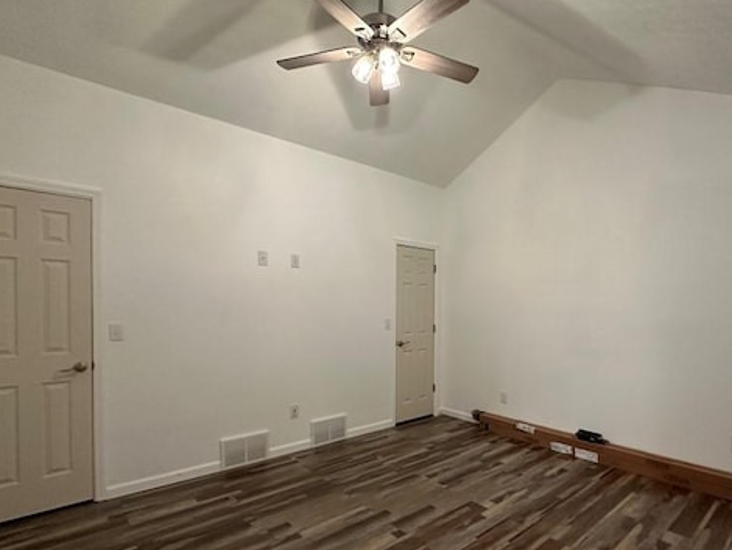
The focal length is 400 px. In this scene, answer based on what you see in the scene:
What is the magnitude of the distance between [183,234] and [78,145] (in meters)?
0.83

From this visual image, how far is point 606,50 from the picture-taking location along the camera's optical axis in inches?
119

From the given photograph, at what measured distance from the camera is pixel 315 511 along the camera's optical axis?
8.92 feet

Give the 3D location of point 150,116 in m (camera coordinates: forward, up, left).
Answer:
(3.41, 1.17, 1.59)

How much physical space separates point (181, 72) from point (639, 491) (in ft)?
15.5

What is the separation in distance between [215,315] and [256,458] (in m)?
1.35

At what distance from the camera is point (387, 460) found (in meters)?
3.55

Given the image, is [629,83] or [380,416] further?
[380,416]

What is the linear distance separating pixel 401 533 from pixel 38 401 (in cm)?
259

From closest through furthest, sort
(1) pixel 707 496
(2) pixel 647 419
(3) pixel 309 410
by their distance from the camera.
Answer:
(1) pixel 707 496 < (2) pixel 647 419 < (3) pixel 309 410

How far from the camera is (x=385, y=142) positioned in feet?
14.1

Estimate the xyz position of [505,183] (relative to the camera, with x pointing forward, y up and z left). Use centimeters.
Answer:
(457, 105, -166)

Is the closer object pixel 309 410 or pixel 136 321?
pixel 136 321

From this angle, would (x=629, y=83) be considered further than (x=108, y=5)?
Yes

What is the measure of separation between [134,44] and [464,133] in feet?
9.78

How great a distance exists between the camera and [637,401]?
322cm

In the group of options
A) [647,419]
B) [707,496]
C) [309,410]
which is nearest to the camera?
[707,496]

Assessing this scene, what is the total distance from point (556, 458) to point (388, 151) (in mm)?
3580

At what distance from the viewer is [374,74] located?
108 inches

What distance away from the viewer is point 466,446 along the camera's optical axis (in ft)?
12.6

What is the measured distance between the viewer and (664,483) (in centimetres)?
285

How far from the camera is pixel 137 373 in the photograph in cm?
322

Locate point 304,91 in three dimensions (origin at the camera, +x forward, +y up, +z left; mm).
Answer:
(3577, 1499, 464)
